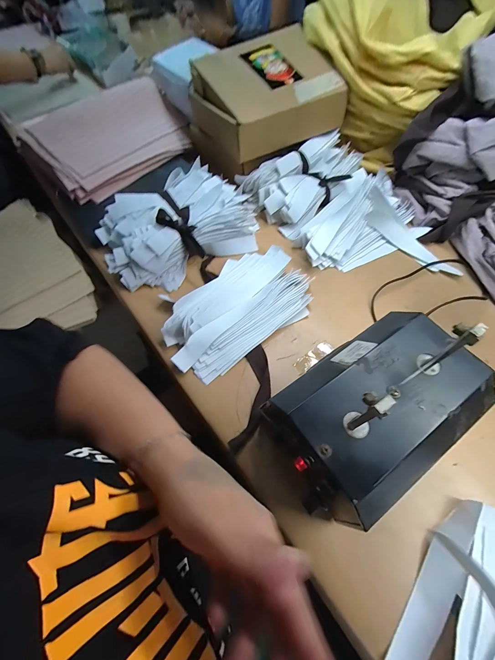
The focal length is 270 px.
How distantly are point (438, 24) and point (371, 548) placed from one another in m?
1.011

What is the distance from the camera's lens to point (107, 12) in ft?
3.388

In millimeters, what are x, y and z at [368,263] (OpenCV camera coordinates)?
(235, -129, 515)

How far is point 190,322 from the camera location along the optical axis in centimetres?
41.9

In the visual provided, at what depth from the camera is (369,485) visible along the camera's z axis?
20.8 centimetres

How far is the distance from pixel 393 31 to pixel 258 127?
36.6cm

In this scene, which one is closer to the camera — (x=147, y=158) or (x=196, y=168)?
(x=196, y=168)

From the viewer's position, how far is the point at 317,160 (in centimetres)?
59.1

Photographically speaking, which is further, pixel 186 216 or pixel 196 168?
pixel 196 168

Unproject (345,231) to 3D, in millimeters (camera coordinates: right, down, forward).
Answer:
(187, -189, 511)

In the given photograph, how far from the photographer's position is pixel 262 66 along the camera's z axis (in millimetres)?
523

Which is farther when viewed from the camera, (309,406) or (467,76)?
(467,76)

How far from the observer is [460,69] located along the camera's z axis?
1.501ft

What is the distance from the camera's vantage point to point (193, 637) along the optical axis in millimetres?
181

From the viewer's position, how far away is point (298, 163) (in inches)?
22.69

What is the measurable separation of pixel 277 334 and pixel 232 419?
0.507ft

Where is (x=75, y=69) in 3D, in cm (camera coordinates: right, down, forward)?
(-55.8, -84.3, 86.5)

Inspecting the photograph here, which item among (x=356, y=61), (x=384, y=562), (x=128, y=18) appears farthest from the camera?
(x=128, y=18)

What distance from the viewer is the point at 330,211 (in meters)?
0.551

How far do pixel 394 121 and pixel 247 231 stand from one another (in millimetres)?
402

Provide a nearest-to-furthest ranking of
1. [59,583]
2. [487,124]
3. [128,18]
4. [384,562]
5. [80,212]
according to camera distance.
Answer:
[59,583] < [384,562] < [487,124] < [80,212] < [128,18]

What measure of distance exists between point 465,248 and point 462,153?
0.164 m

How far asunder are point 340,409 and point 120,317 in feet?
2.067
